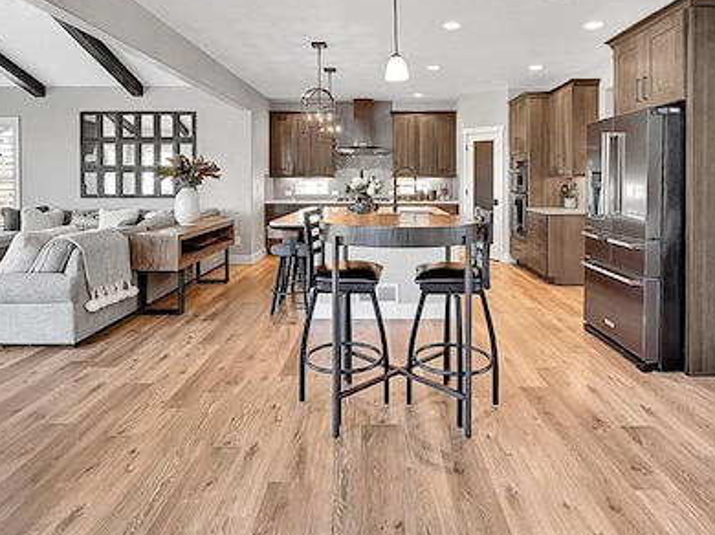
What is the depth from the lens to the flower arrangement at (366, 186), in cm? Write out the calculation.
Edge pixels: (345, 185), (382, 185)
Real size parallel to the image plane ≈ 32.5 cm
Size in the image = 382 − 345 = 37 px
Focal length ≈ 550 px
Distance from the camera = focal length × real size / size in the image = 550 × 32.5 / 37 = 483.1 cm
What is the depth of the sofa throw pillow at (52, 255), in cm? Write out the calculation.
Edge pixels: (28, 271), (75, 246)
Real size parallel to the image plane ≈ 41.6 cm
Size in the image = √((75 − 28)² + (271 − 246)²) = 53 px
Distance from the camera = focal length × real size / size in the image = 550 × 41.6 / 53 = 431.7 cm
